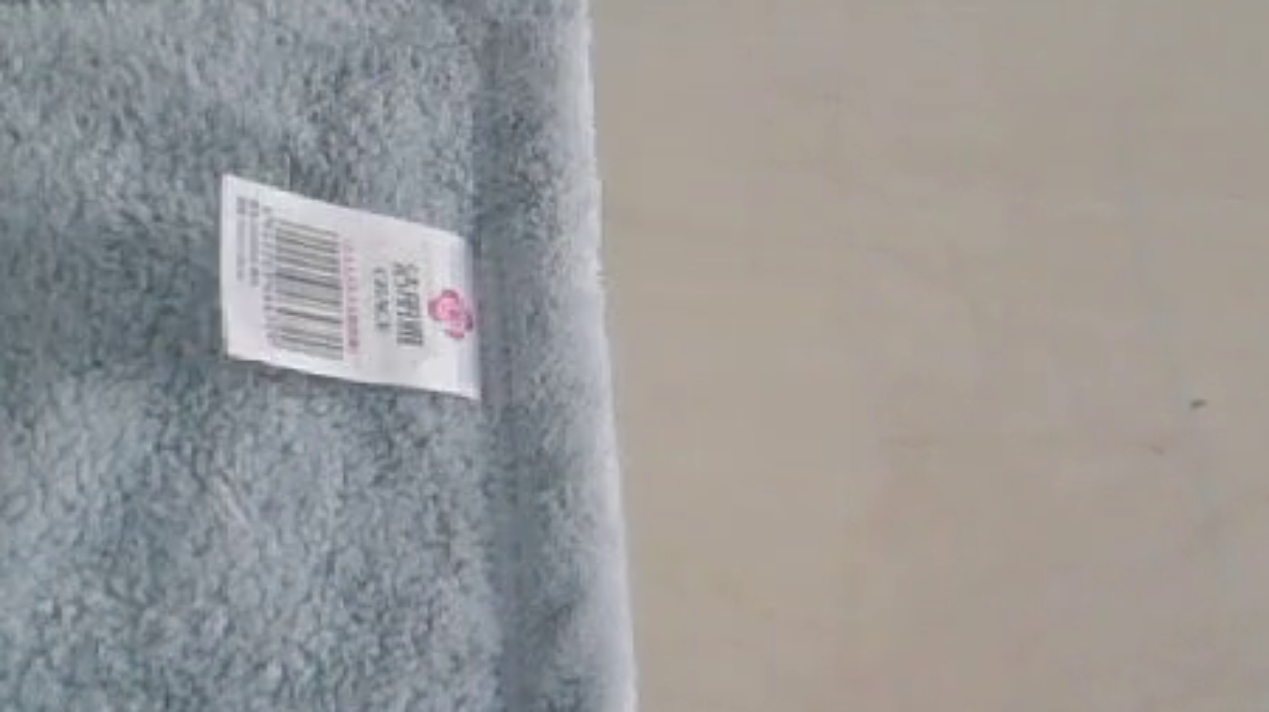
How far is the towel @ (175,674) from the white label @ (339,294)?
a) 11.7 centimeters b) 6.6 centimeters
b)
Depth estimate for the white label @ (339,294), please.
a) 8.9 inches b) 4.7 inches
a)
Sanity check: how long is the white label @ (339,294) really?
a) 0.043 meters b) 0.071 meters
a)
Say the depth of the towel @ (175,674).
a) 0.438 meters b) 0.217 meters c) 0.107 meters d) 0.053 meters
b)
